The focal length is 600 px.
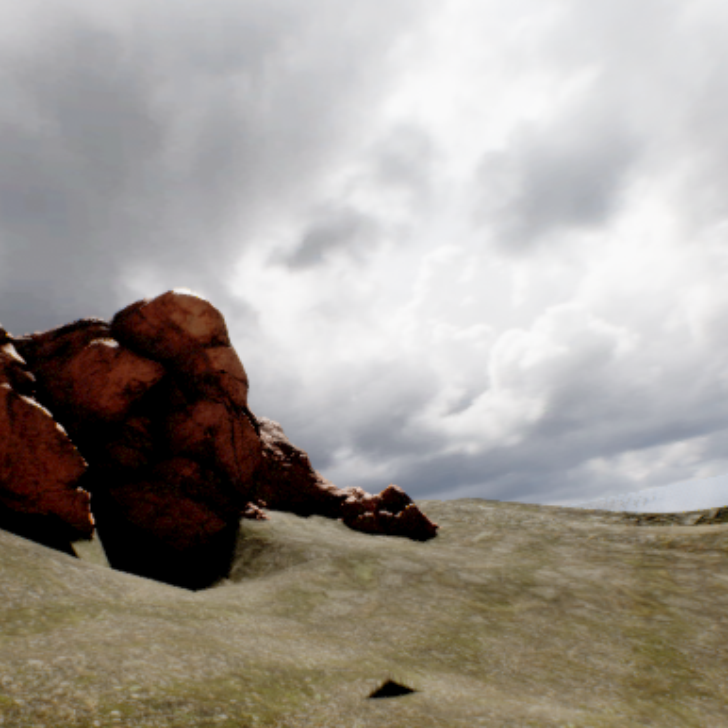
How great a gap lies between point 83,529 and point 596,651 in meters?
10.4

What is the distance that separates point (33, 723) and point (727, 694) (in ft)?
37.1

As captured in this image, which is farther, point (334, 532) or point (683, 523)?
point (683, 523)

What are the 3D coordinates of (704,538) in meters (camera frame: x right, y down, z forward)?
(19.07, 10.32, 35.93)

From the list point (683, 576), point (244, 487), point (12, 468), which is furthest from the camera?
point (244, 487)

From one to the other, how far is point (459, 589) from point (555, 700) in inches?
216

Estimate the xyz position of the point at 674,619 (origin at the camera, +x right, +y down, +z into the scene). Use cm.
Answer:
(708, 604, 1424)

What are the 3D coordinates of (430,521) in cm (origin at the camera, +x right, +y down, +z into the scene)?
(219, 555, 2054)

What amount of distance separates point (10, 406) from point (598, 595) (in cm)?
1433

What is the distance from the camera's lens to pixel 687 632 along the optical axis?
13.5 m

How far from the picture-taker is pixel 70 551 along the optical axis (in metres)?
10.4

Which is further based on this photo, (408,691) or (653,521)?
(653,521)

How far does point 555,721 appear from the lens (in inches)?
246

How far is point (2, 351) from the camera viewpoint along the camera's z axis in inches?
455

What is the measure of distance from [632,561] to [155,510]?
1420 centimetres

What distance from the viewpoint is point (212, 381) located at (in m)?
20.3

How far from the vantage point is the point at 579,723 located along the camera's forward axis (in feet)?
20.6

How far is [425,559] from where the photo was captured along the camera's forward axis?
627 inches

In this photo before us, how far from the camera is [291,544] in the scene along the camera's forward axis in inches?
614

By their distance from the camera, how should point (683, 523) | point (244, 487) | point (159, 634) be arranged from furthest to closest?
point (683, 523), point (244, 487), point (159, 634)

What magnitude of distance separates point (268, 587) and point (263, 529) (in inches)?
182

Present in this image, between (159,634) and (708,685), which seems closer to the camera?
(159,634)

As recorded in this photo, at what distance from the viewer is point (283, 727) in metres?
4.77
